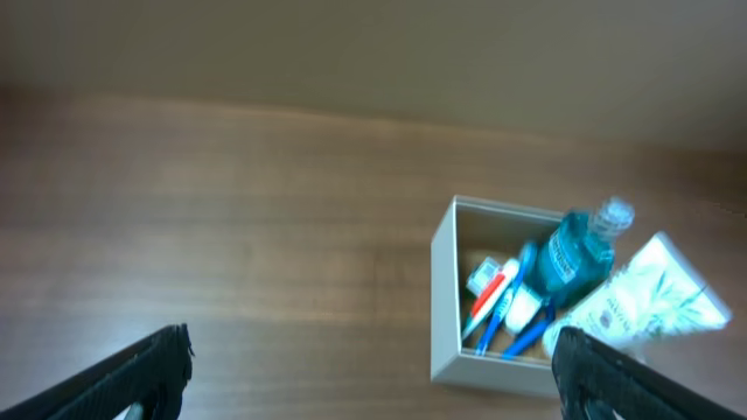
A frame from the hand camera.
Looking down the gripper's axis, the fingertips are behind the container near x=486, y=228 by 36 cm.
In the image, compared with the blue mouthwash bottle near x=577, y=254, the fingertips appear lower.
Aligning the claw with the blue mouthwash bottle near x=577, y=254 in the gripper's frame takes 22 cm to the right and 15 cm down.
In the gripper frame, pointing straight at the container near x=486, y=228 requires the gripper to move down.
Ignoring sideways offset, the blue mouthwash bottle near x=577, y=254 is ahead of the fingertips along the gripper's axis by 28 cm.
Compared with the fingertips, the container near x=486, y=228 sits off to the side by 14 cm to the right.
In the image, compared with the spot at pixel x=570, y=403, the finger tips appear higher.
